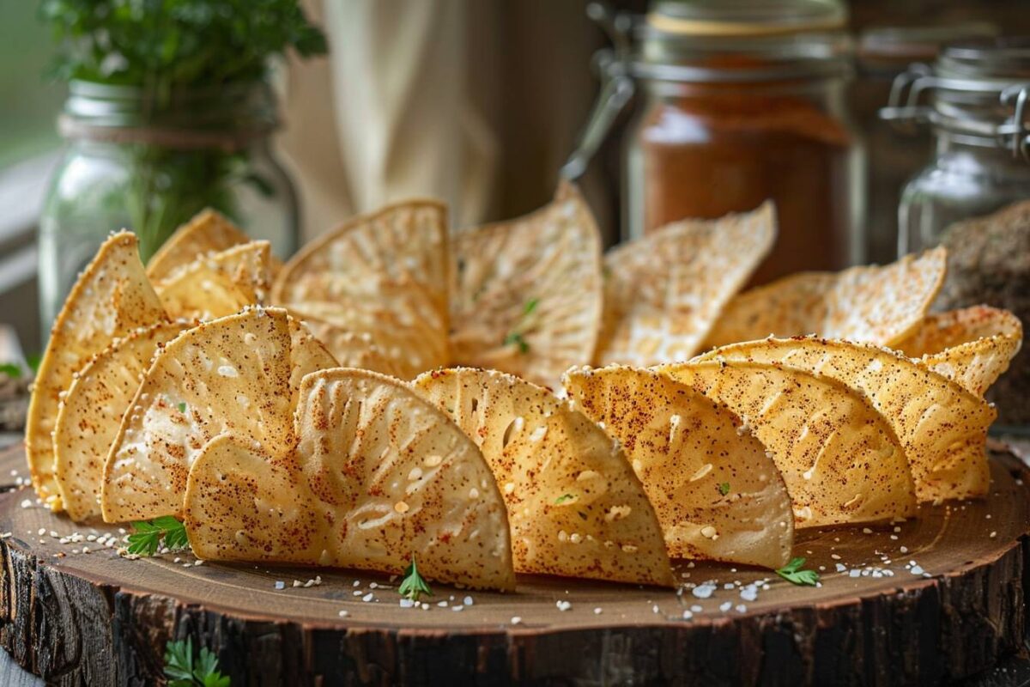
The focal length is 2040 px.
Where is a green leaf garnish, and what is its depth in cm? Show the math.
Position in the image: (156, 535)
Opposite edges: (129, 541), (185, 530)
Span in the image = sqrt((185 - 129)**2 + (541 - 530)**2) = 57 px
Physical span ~ 1.4 cm
Depth = focal length * physical span / span in the image = 2040 * 1.4 / 57 = 50.1 cm
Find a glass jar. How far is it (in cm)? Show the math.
Position in the image: (159, 174)
Opposite edges: (43, 211), (274, 129)
Span in the image = sqrt((274 - 43)**2 + (211 - 129)**2) = 245 px
Physical span ~ 8.8 cm
Depth = focal length * physical span / span in the image = 2040 * 8.8 / 245 = 73.3 cm
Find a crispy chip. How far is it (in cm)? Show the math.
Position in the image: (355, 489)
Opposite edges: (191, 477), (504, 505)
Span in the image = sqrt((504 - 191)**2 + (505 - 477)**2) = 314 px
Physical span ~ 7.6 cm
Depth = focal length * physical span / span in the image = 2040 * 7.6 / 314 = 49.4 cm
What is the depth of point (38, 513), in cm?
53.8
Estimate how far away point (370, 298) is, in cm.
62.9
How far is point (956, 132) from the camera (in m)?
0.667
